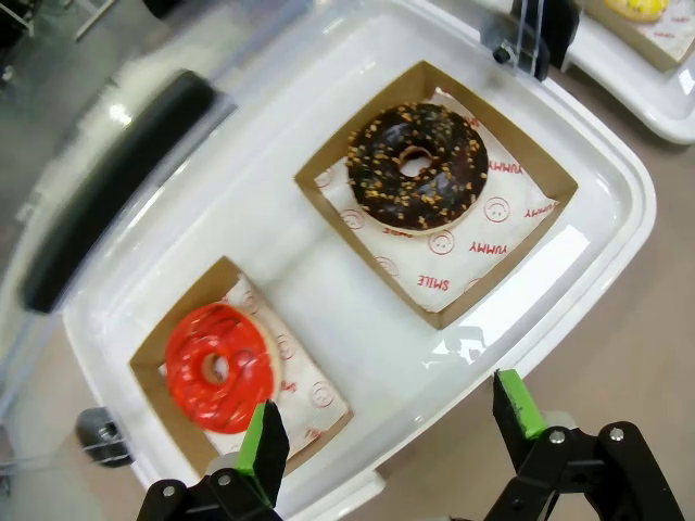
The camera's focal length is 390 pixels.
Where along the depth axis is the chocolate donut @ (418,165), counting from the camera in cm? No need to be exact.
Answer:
28 centimeters.
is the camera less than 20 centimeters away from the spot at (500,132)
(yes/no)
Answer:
No.
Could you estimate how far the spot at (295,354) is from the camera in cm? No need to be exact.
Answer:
25 centimeters.
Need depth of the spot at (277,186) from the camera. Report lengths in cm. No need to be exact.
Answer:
28 centimeters.
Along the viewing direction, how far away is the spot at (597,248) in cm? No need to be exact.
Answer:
25 centimeters.
